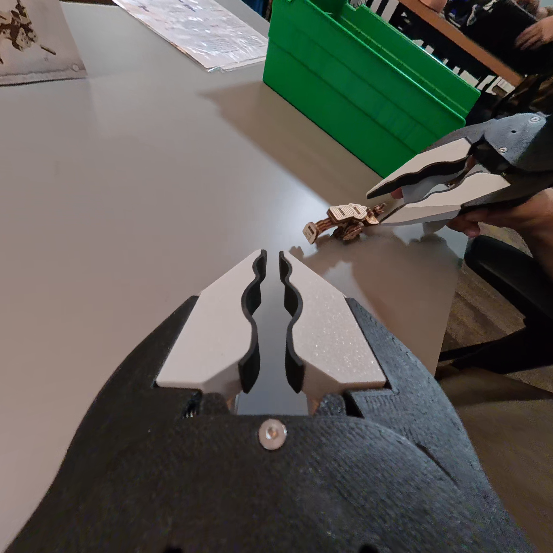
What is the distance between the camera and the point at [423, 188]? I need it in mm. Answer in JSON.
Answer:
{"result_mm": 262}
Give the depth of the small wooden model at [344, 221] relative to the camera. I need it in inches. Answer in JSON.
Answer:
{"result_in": 8.3}
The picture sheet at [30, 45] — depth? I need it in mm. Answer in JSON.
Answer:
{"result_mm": 194}
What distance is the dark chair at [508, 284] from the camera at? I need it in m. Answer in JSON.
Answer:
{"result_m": 0.270}
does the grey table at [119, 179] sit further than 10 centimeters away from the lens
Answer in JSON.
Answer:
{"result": true}
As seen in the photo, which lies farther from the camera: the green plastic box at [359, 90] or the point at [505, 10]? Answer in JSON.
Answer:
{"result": "point at [505, 10]"}
